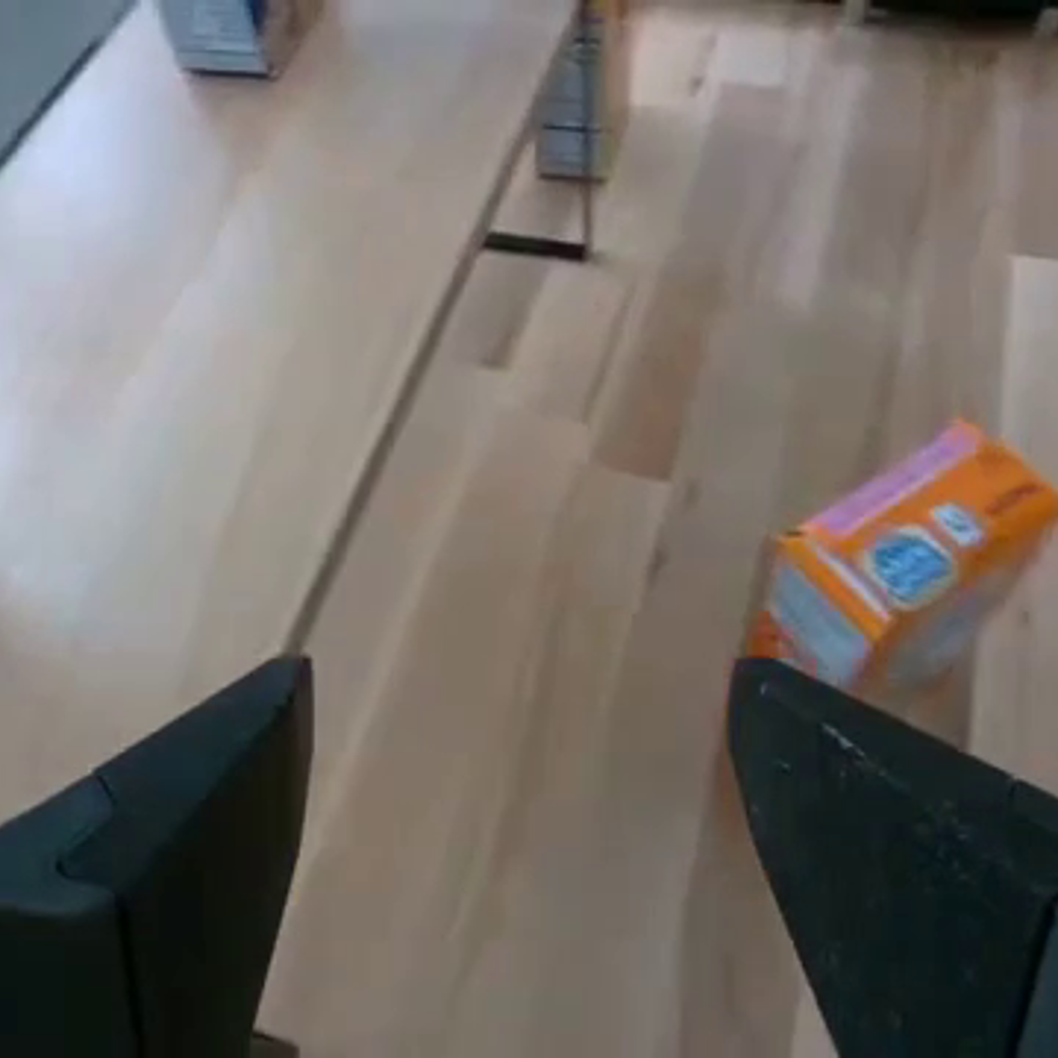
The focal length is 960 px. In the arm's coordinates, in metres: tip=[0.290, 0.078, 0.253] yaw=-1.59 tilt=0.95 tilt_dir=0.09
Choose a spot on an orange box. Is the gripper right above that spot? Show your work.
Orange box: pixel (900, 562)
Spot straight below the gripper: (595, 1015)
Offset right in the image: about 0.095 m
Offset up in the image: about 0.095 m
Image right, in the arm's axes = (cos(yaw), sin(yaw)) = (cos(-1.59), sin(-1.59)) = (-0.019, -1.000)
Image up, in the arm's axes = (-sin(yaw), cos(yaw)) = (1.000, -0.019)
Move = offset right * image right + offset up * image up = 0.095 * (-0.019, -1.000) + 0.095 * (1.000, -0.019) = (0.093, -0.097) m
New position = tip + move = (0.290, 0.078) + (0.093, -0.097) = (0.383, -0.019) m
Length of the move = sqrt(0.093^2 + (-0.097)^2) = 0.134 m
Lined up (within 0.02 m)? 0.134 >= 0.02, so no
